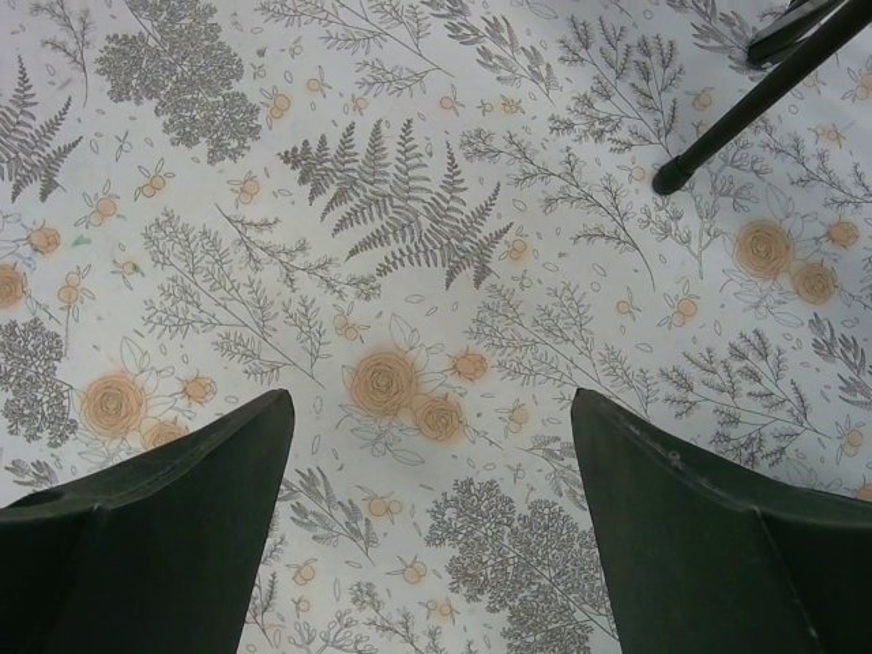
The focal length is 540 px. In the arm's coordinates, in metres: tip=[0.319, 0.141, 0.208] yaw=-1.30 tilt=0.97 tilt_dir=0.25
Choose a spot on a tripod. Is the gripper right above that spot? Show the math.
Tripod: pixel (815, 53)
Spot straight below the gripper: (428, 391)
Error right in the image ≈ 0.172 m
Error up in the image ≈ 0.152 m
Image right, in the arm's axes = (cos(yaw), sin(yaw)) = (cos(-1.30), sin(-1.30)) = (0.267, -0.964)
Image up, in the arm's axes = (-sin(yaw), cos(yaw)) = (0.964, 0.267)
Move = error right × image right + error up × image up = 0.172 × (0.267, -0.964) + 0.152 × (0.964, 0.267) = (0.192, -0.125) m
Target = tip + move = (0.319, 0.141) + (0.192, -0.125) = (0.511, 0.016) m
Distance to move = √(0.192² + (-0.125)²) = 0.229 m
Lined up (within 0.02 m)? 0.229 ≥ 0.02, so no
